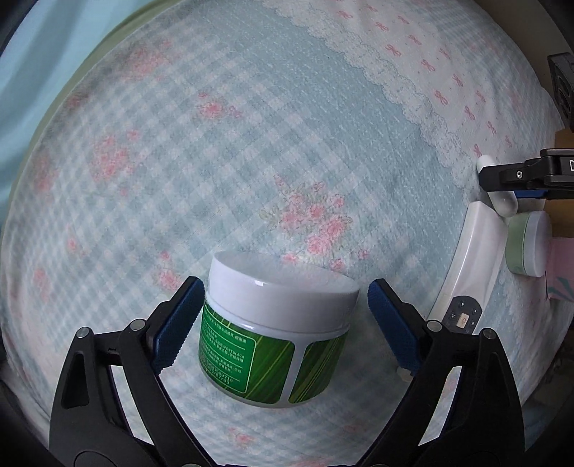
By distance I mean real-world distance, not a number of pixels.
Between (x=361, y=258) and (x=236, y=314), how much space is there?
0.275 feet

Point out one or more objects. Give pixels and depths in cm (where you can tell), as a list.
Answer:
- green label (266, 365): 6.6 cm
- white lid (529, 244)
- blue-and-pink patterned cloth (251, 143): 12.6 cm
- earbud case (500, 199)

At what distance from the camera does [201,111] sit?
12.6 cm

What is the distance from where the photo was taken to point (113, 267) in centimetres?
11.8

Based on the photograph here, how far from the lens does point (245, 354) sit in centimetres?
6.7

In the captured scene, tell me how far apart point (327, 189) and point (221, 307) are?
86mm

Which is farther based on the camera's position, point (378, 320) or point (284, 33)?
point (284, 33)

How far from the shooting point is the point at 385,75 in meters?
0.132

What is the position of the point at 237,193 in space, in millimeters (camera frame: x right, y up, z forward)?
(-29, 15, 124)

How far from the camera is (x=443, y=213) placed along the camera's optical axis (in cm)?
13.0

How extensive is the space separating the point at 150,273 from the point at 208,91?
127 mm

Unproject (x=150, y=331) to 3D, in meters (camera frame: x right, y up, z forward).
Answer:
(-0.051, -0.042, 0.064)

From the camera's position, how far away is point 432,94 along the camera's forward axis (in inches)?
5.26

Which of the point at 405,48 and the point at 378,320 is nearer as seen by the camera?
the point at 378,320

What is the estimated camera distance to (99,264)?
0.118 m

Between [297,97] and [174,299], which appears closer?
[174,299]

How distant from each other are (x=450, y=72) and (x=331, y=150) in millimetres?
170

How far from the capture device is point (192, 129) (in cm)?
12.5
